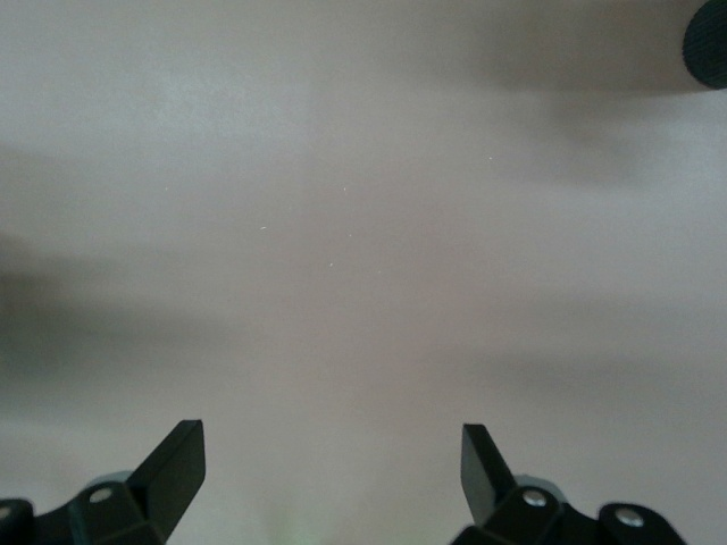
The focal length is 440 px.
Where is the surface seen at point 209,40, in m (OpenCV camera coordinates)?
(-0.181, -0.271, 0.504)

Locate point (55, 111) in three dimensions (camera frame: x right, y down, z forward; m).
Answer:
(-0.382, -0.200, 0.535)

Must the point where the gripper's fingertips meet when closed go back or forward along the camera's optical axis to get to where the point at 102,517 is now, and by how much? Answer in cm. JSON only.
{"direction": "back", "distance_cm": 6.3}

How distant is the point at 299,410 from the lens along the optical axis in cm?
59.2

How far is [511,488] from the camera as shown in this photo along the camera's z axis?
11.4 centimetres

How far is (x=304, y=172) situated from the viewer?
527mm

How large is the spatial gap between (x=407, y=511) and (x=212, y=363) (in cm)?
33.9

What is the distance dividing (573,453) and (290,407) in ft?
1.245

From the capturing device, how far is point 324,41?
49.5 centimetres

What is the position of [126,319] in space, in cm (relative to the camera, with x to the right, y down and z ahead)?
(-32.1, 6.1, 58.4)

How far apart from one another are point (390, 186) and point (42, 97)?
43.9cm

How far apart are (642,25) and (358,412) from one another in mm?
559

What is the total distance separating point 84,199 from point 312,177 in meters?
0.296

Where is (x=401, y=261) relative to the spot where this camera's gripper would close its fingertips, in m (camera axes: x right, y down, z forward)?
(0.054, -0.075, 0.376)

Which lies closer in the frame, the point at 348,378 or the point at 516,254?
the point at 516,254

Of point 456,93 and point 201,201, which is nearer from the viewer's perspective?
point 456,93

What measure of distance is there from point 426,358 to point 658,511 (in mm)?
376

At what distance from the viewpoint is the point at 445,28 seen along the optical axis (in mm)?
483

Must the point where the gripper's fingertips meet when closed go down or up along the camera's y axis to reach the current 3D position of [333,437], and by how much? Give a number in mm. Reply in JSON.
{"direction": "down", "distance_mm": 163}

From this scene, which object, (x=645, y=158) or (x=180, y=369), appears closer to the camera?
(x=645, y=158)

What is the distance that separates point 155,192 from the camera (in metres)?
0.546

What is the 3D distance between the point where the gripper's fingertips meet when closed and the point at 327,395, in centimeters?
43.5

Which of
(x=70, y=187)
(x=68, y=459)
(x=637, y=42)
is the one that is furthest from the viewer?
(x=68, y=459)

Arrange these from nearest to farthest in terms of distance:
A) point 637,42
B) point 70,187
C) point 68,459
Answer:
point 637,42, point 70,187, point 68,459

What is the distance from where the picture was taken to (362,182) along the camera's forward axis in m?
0.524

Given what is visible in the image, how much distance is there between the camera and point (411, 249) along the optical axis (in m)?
0.536

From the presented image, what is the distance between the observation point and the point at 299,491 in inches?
24.36
